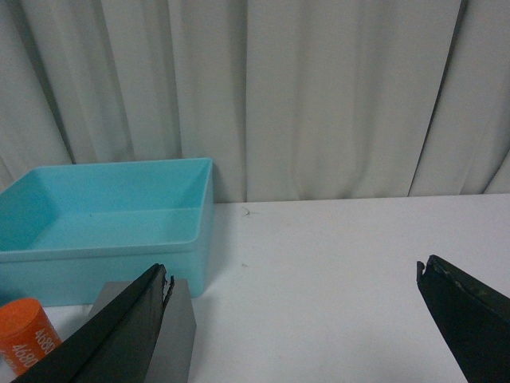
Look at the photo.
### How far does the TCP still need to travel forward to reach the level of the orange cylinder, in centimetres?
11.9 cm.

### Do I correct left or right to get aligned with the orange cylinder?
Left.

